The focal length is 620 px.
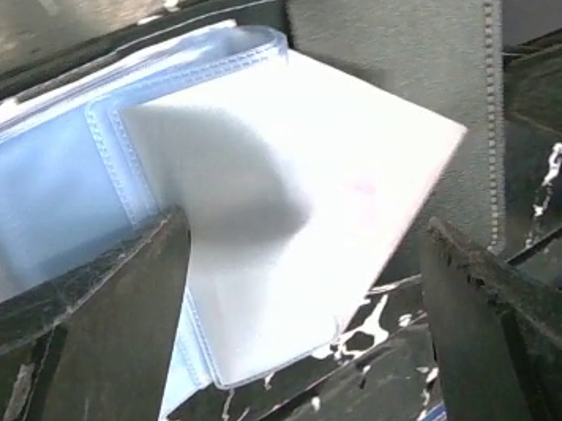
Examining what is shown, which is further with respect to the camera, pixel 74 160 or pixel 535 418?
pixel 74 160

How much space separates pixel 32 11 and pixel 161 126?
0.113 ft

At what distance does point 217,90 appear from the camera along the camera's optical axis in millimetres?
134

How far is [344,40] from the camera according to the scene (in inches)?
5.94

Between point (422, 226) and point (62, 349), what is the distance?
0.141 meters

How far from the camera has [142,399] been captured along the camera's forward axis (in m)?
0.117

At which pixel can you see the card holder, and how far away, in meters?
(401, 43), 0.157 meters

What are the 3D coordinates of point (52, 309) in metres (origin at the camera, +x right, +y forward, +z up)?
(-0.031, 0.088, -0.014)

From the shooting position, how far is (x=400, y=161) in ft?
0.558

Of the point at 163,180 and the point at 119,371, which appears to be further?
the point at 163,180

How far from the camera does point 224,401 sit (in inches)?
8.39

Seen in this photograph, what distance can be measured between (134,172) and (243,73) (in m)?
0.032

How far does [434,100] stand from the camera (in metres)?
0.169

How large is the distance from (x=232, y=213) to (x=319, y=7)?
0.178 ft

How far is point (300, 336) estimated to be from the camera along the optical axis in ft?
0.589

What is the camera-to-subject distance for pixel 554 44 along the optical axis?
189 millimetres

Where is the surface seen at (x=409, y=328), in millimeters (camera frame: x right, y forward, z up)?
(55, 269, -50)

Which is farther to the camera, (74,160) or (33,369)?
(74,160)
